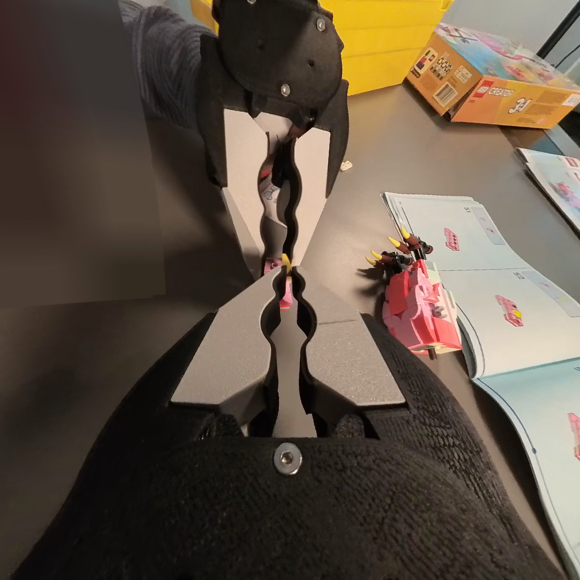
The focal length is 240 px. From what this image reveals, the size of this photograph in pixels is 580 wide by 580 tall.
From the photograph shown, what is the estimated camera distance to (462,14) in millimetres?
2115

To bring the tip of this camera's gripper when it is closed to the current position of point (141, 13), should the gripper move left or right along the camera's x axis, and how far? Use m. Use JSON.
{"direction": "left", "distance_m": 0.110}

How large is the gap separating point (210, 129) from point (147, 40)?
130 mm

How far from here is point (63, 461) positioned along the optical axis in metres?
0.118

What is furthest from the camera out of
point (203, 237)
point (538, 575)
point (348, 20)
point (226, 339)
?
point (348, 20)

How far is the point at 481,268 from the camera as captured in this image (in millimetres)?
235

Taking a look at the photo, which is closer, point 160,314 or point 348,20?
point 160,314

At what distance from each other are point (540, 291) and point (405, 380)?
0.248 meters

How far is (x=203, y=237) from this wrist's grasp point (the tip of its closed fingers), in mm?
86

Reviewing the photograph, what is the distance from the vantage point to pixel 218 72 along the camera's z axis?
0.129 metres

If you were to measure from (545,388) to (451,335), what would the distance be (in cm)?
8.8

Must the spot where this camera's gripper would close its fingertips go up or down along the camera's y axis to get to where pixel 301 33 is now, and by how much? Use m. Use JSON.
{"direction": "up", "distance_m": 0.129}

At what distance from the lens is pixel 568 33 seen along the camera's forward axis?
2.142m

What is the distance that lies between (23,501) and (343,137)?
9.99 inches

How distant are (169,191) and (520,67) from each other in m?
0.578

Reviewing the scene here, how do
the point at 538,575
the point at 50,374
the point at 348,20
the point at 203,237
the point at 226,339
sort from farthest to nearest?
1. the point at 348,20
2. the point at 203,237
3. the point at 50,374
4. the point at 226,339
5. the point at 538,575

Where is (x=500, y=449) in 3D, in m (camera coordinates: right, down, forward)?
(0.140, 0.106, 0.162)

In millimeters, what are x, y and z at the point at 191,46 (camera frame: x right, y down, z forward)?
(-72, -176, 176)

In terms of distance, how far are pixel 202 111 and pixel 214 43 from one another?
0.110ft

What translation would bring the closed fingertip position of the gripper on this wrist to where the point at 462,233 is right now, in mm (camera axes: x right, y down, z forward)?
(186, -47, 108)

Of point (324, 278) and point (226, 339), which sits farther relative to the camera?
point (324, 278)

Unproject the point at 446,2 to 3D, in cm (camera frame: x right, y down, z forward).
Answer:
(21.8, -40.1, 34.0)

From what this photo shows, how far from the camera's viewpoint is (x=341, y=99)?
15.4 cm

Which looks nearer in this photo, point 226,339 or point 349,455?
point 349,455

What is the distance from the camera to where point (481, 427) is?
0.167m

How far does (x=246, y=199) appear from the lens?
0.147 metres

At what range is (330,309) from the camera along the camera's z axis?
9.9cm
